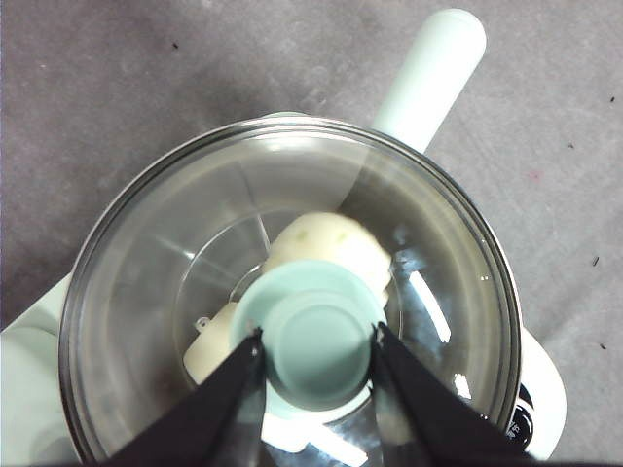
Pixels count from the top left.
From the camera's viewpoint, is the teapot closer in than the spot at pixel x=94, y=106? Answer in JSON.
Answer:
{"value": null}
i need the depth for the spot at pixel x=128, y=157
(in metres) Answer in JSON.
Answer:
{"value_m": 0.295}
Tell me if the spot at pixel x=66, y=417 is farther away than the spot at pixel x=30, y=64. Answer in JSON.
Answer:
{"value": false}
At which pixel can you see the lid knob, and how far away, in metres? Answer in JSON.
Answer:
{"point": [316, 336], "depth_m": 0.110}
